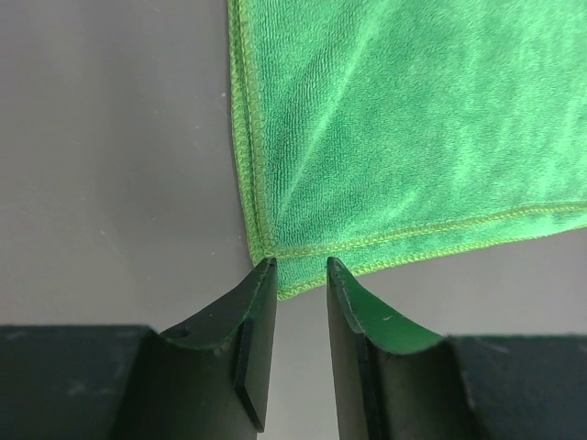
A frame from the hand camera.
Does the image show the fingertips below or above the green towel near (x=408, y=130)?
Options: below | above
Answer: below
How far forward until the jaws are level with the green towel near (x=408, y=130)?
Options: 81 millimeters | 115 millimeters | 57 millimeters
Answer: 57 millimeters
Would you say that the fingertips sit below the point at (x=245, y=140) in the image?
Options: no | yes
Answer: yes
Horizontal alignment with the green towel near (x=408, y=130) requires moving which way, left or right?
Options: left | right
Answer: right
